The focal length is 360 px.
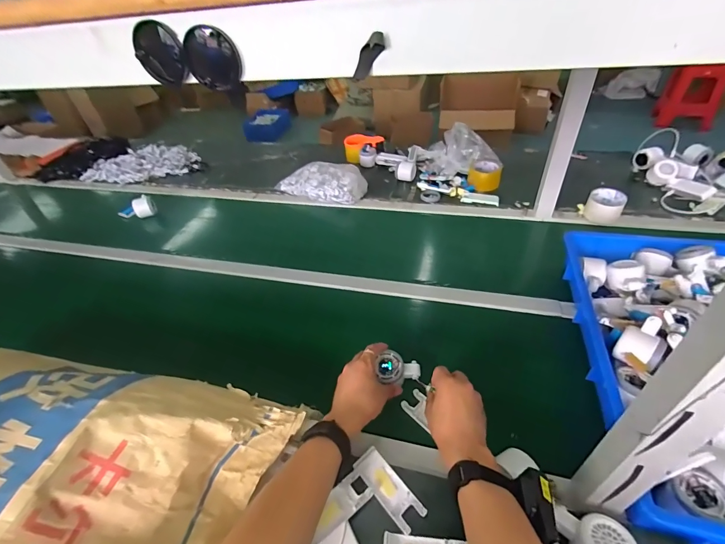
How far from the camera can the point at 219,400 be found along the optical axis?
0.45 metres

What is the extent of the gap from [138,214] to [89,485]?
108.5cm

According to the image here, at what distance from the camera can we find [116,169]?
1.48 meters

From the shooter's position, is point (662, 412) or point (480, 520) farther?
point (480, 520)

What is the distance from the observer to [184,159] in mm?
1526

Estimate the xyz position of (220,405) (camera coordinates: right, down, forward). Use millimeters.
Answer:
(-177, 166, 445)

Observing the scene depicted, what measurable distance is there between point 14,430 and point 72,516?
12.5cm

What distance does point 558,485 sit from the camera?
47.8cm

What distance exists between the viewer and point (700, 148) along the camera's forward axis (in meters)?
1.15

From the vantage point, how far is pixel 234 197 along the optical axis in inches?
50.65

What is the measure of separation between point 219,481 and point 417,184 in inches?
38.56

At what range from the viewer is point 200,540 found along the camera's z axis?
38.4cm

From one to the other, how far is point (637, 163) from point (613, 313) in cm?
80.3

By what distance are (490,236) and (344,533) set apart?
807 millimetres

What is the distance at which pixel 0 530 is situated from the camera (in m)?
0.31

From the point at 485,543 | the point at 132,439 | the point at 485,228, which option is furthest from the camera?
the point at 485,228

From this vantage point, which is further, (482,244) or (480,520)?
(482,244)

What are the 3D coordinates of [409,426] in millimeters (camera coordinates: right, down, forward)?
(67, 223, 512)

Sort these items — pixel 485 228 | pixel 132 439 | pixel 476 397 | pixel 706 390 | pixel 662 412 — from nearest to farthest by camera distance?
pixel 706 390
pixel 662 412
pixel 132 439
pixel 476 397
pixel 485 228

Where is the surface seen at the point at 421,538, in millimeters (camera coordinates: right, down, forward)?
(73, 331, 444)

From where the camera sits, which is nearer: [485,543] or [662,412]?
[662,412]

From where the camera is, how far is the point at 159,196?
1260 mm

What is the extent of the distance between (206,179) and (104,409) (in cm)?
120.9
